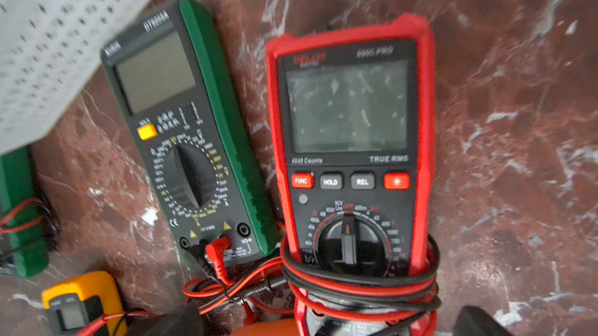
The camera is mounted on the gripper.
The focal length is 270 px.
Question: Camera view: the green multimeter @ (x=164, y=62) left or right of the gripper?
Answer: left

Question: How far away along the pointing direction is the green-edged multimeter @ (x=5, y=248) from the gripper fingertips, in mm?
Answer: 140 millimetres

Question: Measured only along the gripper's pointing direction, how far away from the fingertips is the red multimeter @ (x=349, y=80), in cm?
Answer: 6.7 centimetres

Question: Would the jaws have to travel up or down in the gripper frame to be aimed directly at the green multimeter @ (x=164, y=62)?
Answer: up

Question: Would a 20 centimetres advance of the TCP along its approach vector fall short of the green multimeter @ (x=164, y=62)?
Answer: no

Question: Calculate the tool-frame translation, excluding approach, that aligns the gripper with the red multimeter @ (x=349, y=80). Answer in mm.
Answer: right by 10 millimetres, up by 63 millimetres

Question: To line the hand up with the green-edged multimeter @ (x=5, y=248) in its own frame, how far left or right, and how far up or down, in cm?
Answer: left by 32.0 centimetres, down by 10.4 centimetres

